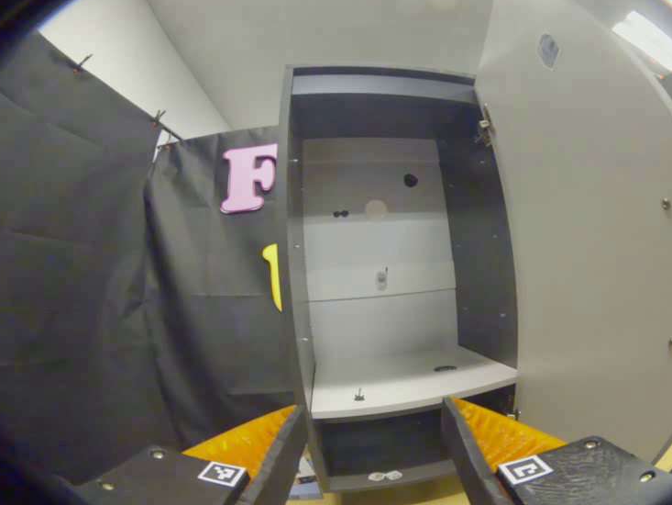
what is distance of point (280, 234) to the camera approximately 16.4 in
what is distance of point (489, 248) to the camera approximately 21.4 in
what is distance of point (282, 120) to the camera approximately 17.3 in
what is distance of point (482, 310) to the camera approximately 22.7 in
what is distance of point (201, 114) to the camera approximately 85.6 in
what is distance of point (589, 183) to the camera approximately 10.4 in
